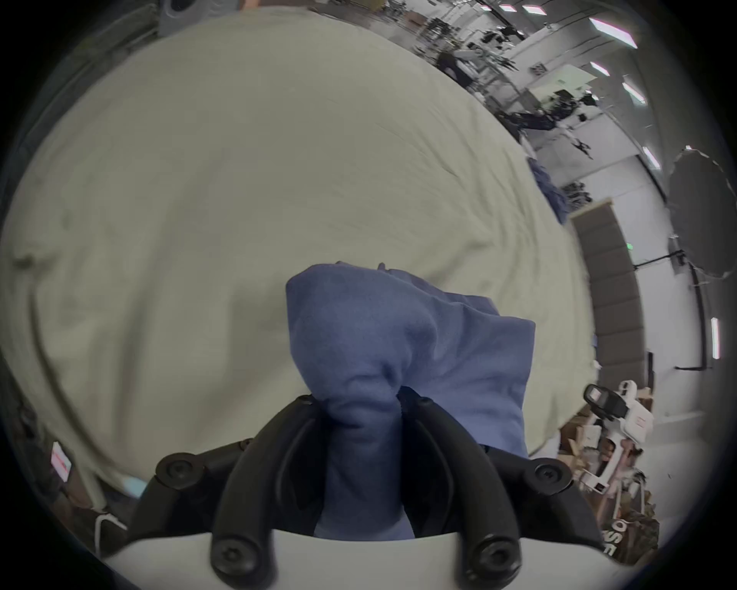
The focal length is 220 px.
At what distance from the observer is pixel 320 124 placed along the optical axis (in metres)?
0.17

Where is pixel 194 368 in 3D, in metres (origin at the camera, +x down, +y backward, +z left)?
(0.040, -0.090, 0.095)

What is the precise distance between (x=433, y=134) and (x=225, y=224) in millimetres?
316

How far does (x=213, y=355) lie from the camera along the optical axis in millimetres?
97

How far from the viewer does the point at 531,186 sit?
48.9cm

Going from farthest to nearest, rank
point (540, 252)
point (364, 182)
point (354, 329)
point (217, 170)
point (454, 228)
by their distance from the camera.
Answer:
point (540, 252) > point (454, 228) > point (364, 182) > point (217, 170) > point (354, 329)

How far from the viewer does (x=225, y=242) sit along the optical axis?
0.369 feet

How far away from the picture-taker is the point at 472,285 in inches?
8.20

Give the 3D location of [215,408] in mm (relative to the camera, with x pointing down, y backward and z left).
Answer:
(62, -90, 84)

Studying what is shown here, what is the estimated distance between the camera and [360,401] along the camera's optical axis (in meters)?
0.08

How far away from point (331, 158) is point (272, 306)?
0.443ft

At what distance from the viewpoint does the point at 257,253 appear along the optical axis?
0.12m

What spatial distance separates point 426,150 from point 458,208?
0.299ft

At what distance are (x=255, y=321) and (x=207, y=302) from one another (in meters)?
0.03

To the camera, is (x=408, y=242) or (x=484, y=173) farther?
(x=484, y=173)

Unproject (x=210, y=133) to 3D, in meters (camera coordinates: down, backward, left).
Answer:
(-0.135, -0.115, 0.131)

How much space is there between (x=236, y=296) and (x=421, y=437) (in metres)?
0.12

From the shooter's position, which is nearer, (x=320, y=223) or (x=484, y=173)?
(x=320, y=223)

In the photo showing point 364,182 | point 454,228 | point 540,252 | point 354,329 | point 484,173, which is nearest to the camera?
point 354,329

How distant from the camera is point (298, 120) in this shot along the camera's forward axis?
6.19 inches

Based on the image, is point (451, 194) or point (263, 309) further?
point (451, 194)

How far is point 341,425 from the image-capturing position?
7.8 centimetres

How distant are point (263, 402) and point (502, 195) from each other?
451 millimetres
